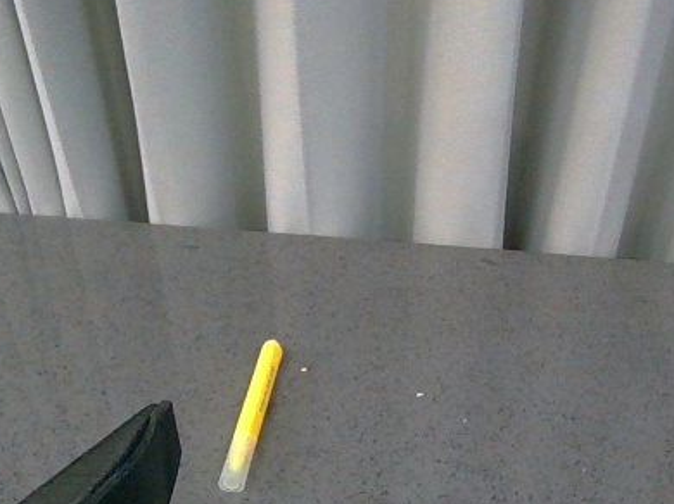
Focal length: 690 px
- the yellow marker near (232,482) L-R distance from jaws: 3.9 inches left
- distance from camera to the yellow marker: 16.0 inches
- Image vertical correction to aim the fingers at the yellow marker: down
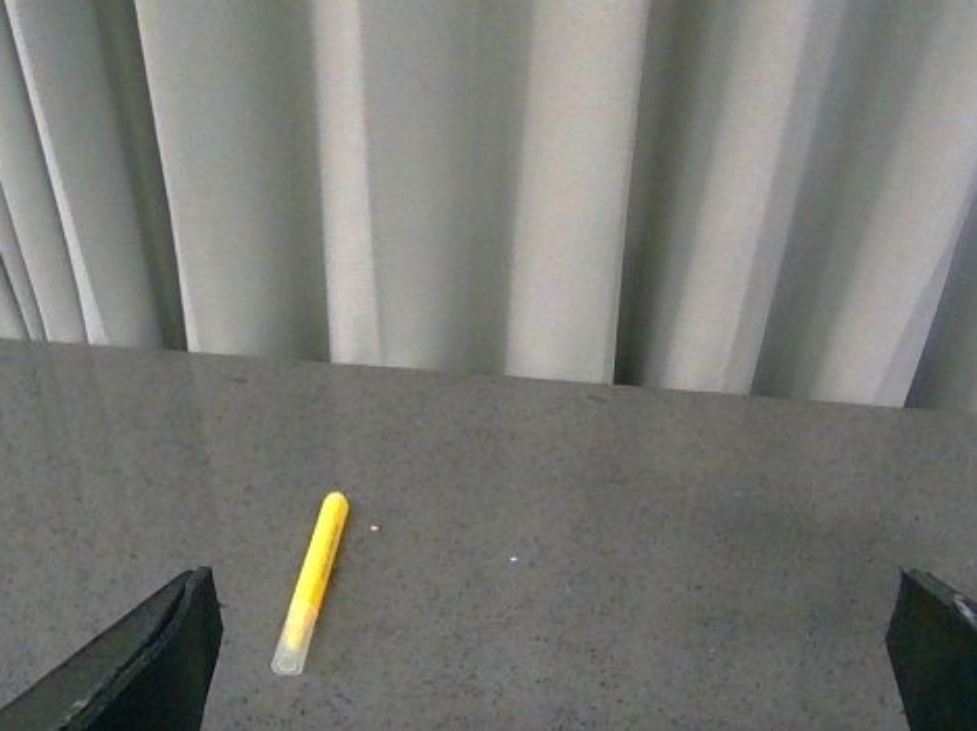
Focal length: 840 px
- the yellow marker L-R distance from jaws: 3.7 inches left
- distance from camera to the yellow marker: 17.0 inches
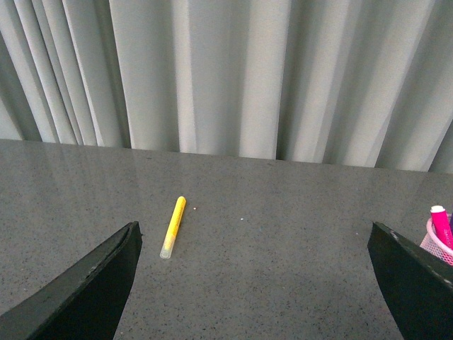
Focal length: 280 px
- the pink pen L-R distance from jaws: 9.8 inches right
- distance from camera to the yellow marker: 16.5 inches
